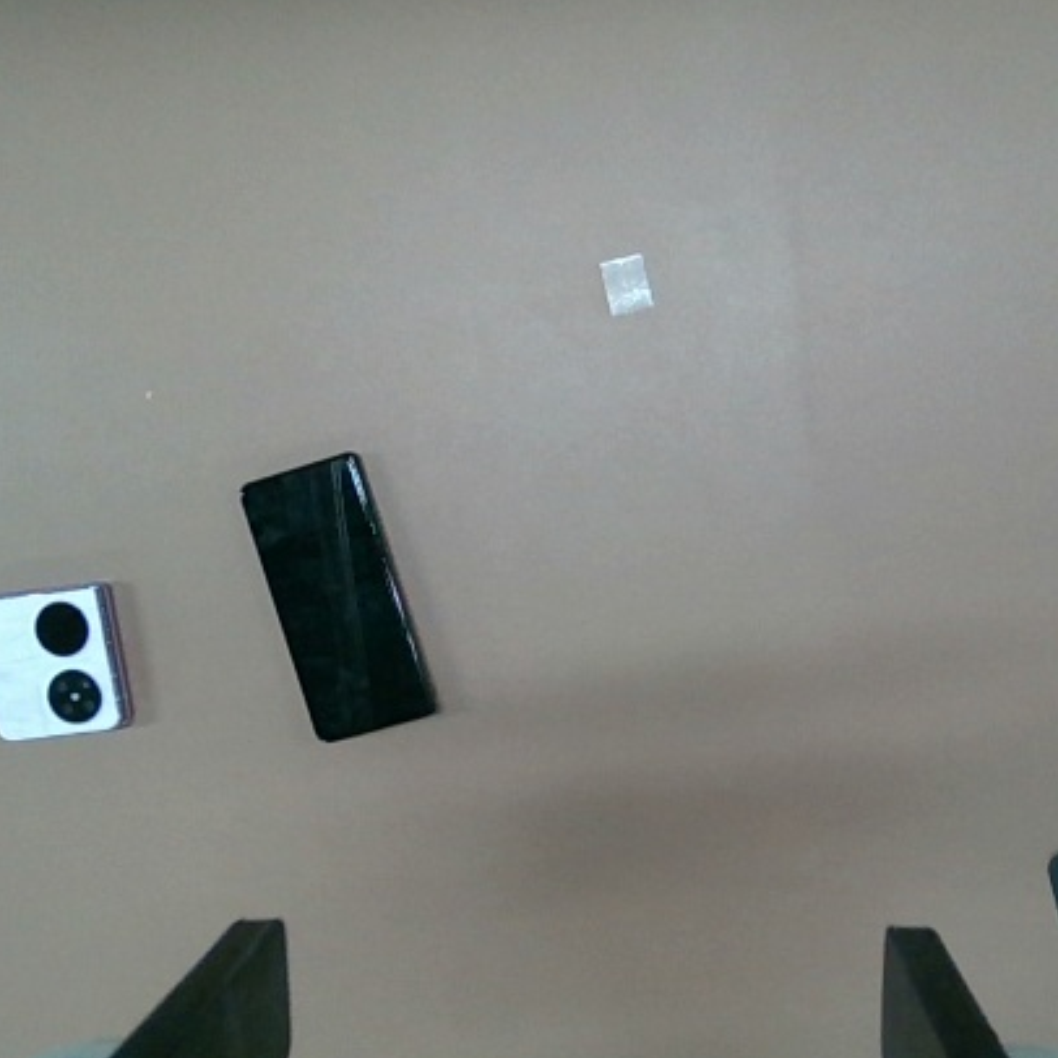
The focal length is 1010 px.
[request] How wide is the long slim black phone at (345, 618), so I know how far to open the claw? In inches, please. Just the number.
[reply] 3
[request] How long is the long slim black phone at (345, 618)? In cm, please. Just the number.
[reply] 15
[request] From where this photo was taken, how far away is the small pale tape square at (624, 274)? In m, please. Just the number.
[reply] 0.56
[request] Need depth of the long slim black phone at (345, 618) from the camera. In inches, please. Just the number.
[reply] 23
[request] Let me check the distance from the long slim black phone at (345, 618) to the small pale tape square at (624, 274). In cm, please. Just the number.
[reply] 25
